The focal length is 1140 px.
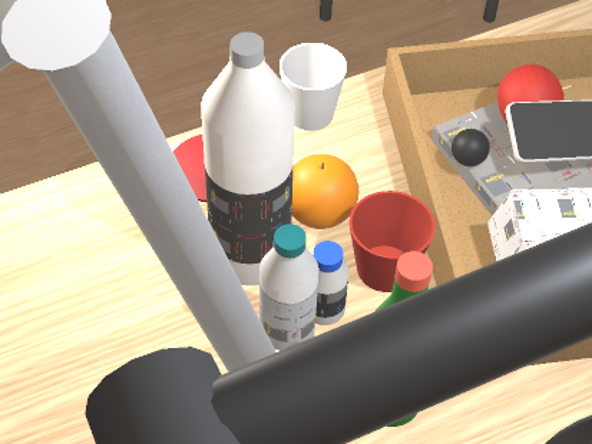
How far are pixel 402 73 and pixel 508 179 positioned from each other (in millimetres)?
172

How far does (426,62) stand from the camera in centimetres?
135.8

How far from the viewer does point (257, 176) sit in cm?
108.1

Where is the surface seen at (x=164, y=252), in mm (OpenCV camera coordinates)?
(-82, 19, 709)

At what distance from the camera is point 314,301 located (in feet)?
3.657

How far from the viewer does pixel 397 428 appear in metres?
1.121

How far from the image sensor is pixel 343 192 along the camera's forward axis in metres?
1.222

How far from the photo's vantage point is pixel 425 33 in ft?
8.632

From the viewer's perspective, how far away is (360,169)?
1.327 metres

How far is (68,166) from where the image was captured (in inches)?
92.98

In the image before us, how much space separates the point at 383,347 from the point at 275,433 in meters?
0.070

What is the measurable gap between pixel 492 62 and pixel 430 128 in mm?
110

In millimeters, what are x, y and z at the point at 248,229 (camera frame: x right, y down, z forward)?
(-48, 8, 1145)

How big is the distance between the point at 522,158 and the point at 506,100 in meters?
0.086

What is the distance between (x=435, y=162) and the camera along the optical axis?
133.2 centimetres

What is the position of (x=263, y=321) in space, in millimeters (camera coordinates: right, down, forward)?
(-33, 100, 1140)
